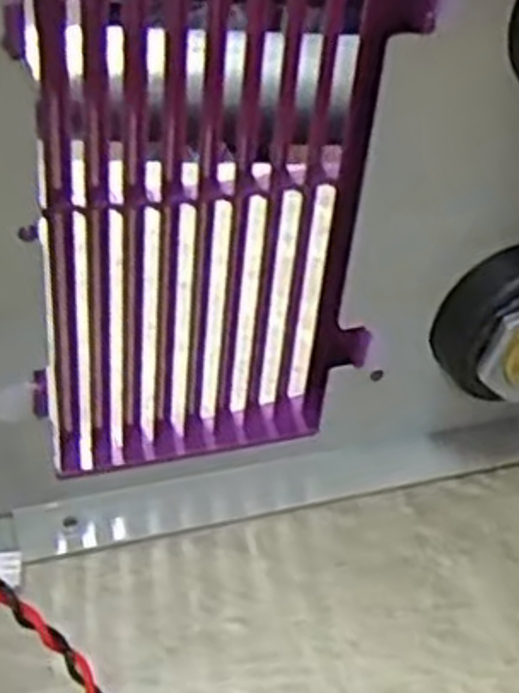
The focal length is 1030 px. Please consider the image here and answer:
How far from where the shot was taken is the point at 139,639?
21.0cm

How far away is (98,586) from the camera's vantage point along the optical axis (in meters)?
0.218

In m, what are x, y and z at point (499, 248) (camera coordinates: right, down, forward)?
(0.052, -0.021, 0.220)

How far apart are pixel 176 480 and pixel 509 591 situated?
0.077 m

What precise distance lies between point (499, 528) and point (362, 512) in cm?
3.2

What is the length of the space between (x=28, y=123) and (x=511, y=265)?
4.23 inches

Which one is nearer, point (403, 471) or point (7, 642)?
point (7, 642)

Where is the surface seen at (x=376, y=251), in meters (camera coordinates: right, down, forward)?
(0.024, -0.020, 0.211)

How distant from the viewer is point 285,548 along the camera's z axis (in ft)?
0.749

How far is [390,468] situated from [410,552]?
24 millimetres

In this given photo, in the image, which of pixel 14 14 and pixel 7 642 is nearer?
pixel 14 14

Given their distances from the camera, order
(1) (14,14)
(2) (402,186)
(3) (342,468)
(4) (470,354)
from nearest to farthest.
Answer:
1. (1) (14,14)
2. (2) (402,186)
3. (4) (470,354)
4. (3) (342,468)

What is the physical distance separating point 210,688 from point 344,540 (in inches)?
1.82

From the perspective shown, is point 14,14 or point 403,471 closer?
point 14,14

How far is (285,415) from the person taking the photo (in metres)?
0.241

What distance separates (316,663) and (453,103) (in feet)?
0.370

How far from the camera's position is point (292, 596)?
220mm

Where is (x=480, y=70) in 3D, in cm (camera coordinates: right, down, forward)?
(4.1, -5.1, 18.6)

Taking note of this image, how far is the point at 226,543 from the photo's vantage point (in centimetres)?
22.8

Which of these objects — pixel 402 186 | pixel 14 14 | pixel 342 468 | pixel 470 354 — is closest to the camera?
pixel 14 14

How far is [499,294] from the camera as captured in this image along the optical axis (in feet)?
0.709

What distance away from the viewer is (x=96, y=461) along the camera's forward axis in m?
0.228

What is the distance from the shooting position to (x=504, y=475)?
0.251 meters
